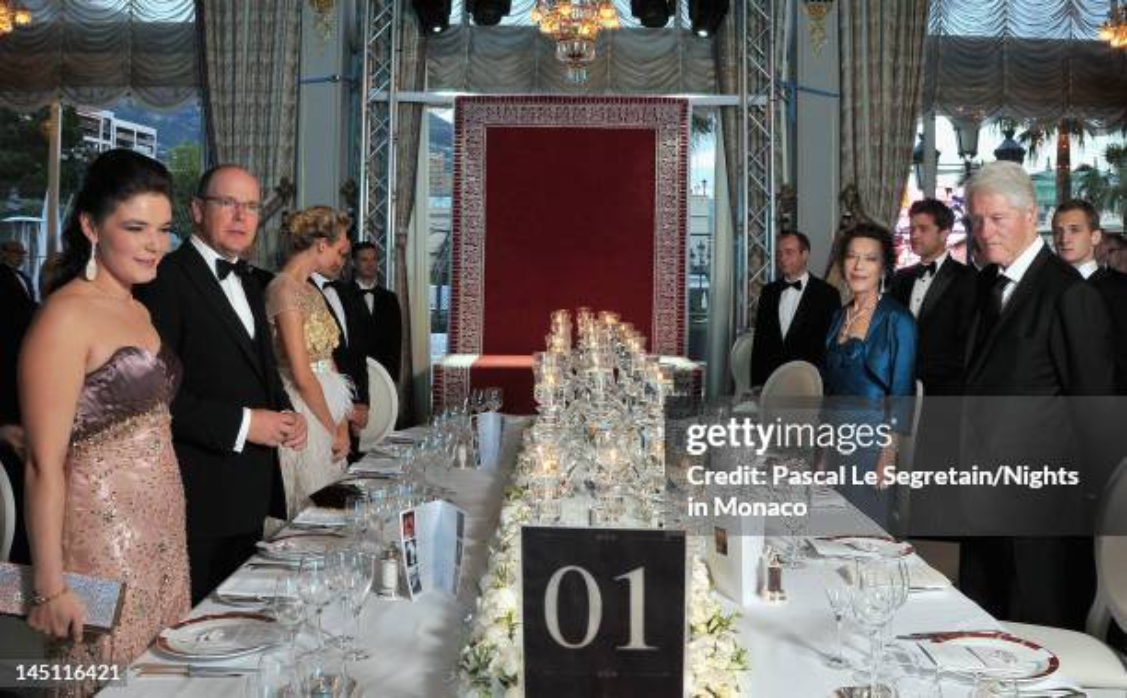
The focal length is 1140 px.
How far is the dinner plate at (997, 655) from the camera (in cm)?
192.2
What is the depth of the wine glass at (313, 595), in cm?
174.9
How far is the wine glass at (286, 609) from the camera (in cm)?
174.4
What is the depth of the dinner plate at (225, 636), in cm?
194.8
